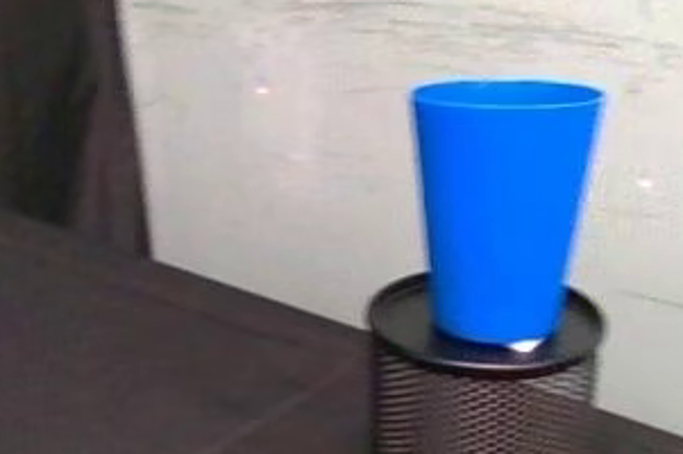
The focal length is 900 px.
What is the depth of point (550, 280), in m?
0.30
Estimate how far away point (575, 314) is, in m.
0.32
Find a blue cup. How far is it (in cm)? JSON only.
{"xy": [502, 146], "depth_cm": 27.3}
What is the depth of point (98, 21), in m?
1.04
